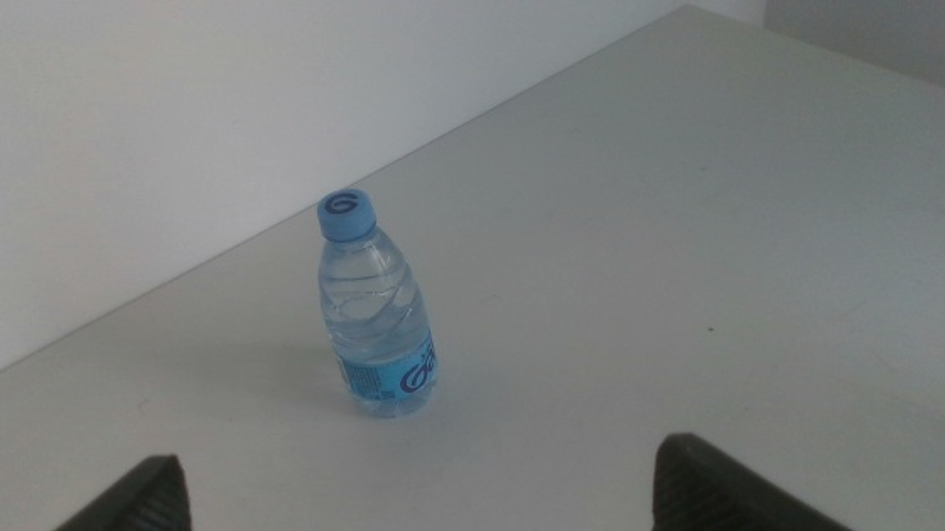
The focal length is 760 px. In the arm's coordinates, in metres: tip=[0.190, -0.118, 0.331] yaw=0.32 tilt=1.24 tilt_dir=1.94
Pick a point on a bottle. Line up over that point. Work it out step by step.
Bottle: at (368, 289)
Spot straight below the gripper: below the image
Offset right in the image ≈ -0.055 m
Offset up in the image ≈ 0.273 m
Image right, in the arm's axes = (cos(yaw), sin(yaw)) = (cos(0.32), sin(0.32)) = (0.949, 0.315)
Image up, in the arm's axes = (-sin(yaw), cos(yaw)) = (-0.315, 0.949)
Move = offset right * image right + offset up * image up = -0.055 * (0.949, 0.315) + 0.273 * (-0.315, 0.949) = (-0.138, 0.242) m
Target = tip + move = (0.190, -0.118) + (-0.138, 0.242) = (0.052, 0.124) m
Distance to move = sqrt((-0.138)^2 + 0.242^2) = 0.279 m
Lined up to begin with (within 0.02 m)? 0.279 >= 0.02, so no
